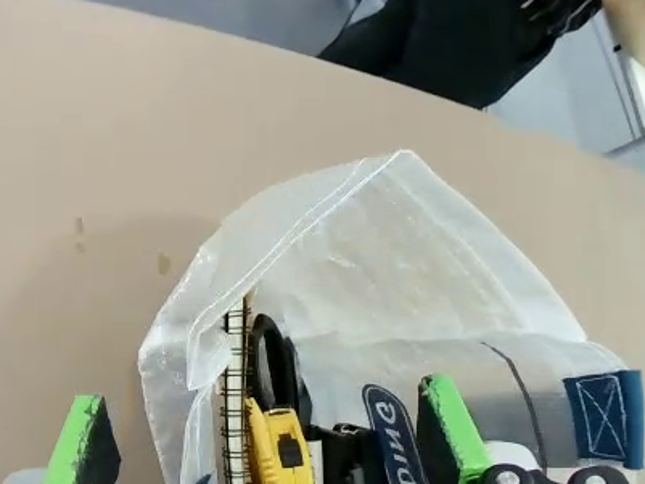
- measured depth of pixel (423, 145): 53.3 centimeters
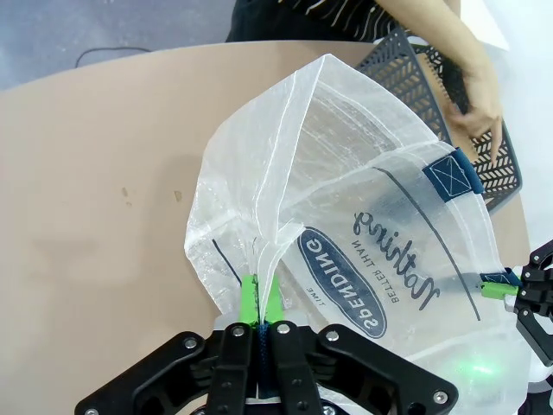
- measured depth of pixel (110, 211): 30.3 centimeters
